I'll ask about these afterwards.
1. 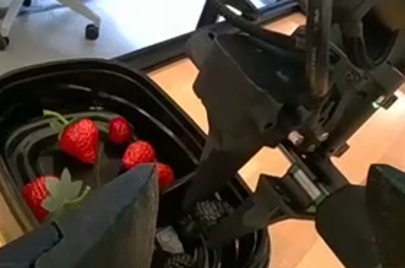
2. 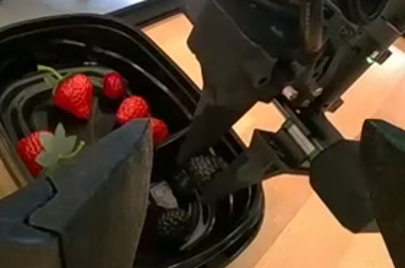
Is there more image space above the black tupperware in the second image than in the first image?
no
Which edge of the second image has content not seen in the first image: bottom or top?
bottom
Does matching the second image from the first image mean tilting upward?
no
